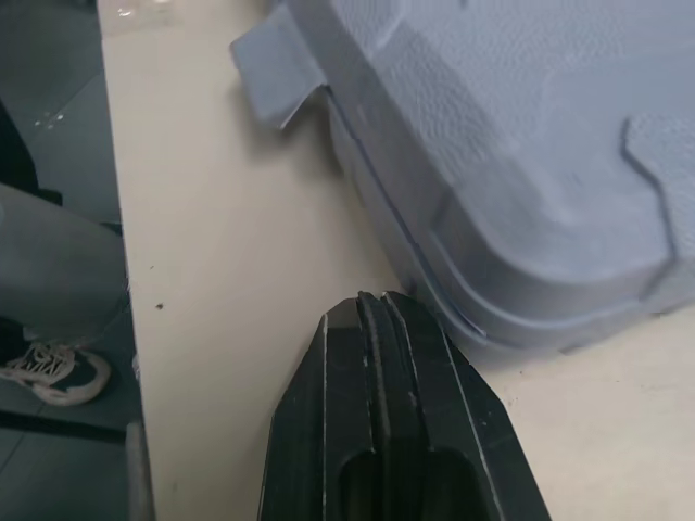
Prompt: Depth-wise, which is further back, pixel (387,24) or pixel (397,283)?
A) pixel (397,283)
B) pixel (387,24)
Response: A

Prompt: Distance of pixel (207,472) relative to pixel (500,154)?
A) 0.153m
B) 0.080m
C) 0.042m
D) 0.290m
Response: B

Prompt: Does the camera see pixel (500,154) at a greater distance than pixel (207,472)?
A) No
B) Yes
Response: A

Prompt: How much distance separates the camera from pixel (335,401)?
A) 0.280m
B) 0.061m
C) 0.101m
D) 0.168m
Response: B

